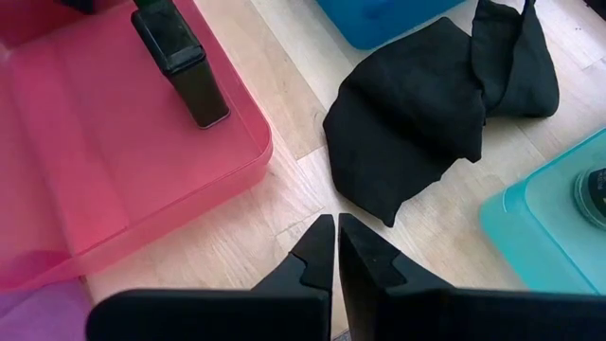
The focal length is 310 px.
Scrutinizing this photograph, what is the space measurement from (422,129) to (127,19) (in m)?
0.30

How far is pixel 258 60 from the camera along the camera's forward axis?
29.1 centimetres

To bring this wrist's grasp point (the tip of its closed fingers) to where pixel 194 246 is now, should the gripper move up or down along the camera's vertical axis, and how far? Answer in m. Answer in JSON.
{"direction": "down", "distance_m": 0.040}

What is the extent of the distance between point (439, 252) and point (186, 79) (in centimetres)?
22.6

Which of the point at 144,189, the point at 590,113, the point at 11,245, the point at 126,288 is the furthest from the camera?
the point at 590,113

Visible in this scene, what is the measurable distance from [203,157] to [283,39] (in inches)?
5.52

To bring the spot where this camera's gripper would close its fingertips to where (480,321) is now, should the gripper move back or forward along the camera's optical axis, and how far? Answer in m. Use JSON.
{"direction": "back", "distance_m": 0.074}

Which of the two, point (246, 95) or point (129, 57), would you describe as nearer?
point (246, 95)

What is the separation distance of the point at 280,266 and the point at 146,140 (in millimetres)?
243

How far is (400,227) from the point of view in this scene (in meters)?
0.24

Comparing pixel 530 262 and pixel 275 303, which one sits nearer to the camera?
pixel 275 303

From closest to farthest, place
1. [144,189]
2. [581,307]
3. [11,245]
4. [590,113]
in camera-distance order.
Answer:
[581,307] → [11,245] → [144,189] → [590,113]

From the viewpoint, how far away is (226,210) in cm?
24.7

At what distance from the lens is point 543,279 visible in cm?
20.3

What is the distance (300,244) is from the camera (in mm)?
78

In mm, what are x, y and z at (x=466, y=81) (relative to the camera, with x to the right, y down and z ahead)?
(119, -66, 222)

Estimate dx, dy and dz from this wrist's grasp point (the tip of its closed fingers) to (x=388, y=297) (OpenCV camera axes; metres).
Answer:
(0.005, 0.005, -0.053)

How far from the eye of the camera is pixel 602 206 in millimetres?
232

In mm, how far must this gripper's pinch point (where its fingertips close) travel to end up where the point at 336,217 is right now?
138

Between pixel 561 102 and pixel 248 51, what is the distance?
29.6 centimetres

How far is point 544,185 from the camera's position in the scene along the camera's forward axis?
0.25 m

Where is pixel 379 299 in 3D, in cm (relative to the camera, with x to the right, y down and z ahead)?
(1.5, 2.5, 6.0)

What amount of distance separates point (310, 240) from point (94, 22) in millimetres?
348

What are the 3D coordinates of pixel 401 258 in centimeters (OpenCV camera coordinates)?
(2.3, 2.0, 7.1)

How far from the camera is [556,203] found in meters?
0.25

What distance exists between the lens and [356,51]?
11.56 inches

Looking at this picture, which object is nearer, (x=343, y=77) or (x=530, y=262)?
(x=530, y=262)
